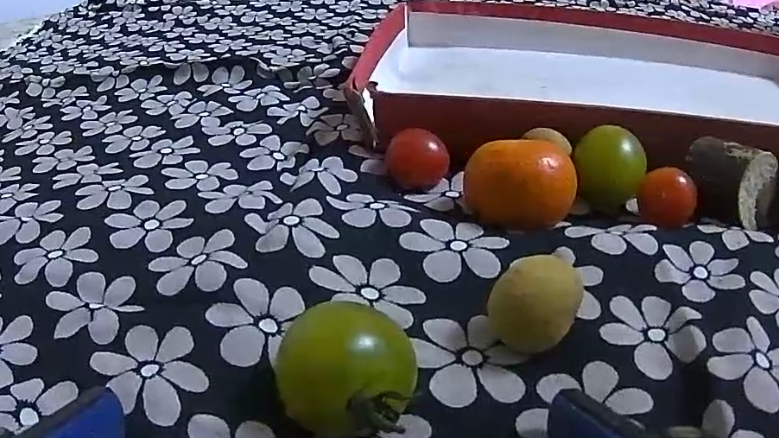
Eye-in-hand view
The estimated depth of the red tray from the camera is four hundred six millimetres.
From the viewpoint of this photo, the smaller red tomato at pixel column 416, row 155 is two hundred seventy-six millimetres away.
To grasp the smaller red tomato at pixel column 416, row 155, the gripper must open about twenty-seven millimetres.
